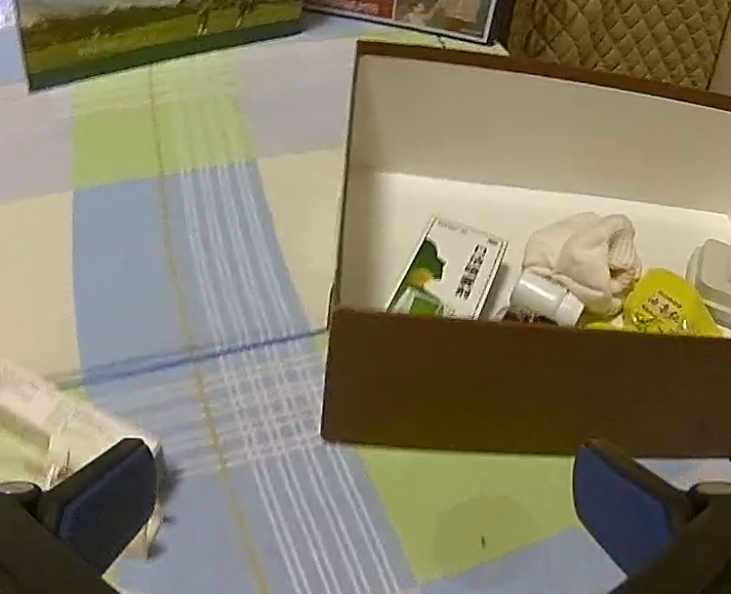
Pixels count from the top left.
The camera is separated from the white charger seen at [727, 276] by 49.0 cm.
From the lens, the brown box seen at [582, 392] is about 36.4 cm away.
The vector from the green-and-white medicine carton seen at [451, 267] to pixel [385, 425] has a length of 12.4 cm.
Of the green-and-white medicine carton seen at [451, 267] and the white packet seen at [43, 407], the one with the larger depth is the green-and-white medicine carton.
In the real scene, pixel [226, 176] and the yellow pouch seen at [663, 311] are separated by 33.8 cm, point to point.
The distance from the camera to the yellow pouch seen at [663, 311] is 47.2 cm.
In this photo, of the white bottle seen at [547, 297] and pixel [226, 176], the one closer to the camera is the white bottle seen at [547, 297].
Relative to the camera, pixel [553, 573] sits at a depth of 36.9 cm.
